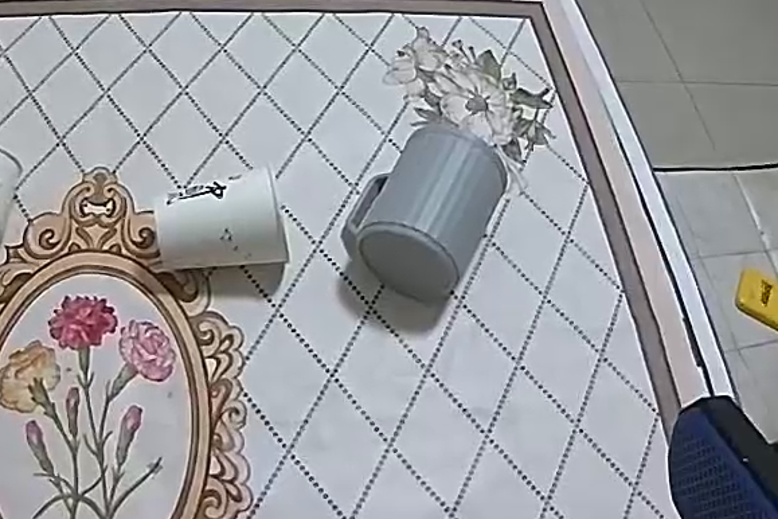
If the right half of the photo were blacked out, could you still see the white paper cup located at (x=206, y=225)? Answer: yes
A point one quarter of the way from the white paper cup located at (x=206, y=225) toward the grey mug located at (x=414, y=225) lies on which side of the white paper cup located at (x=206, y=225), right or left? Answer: right
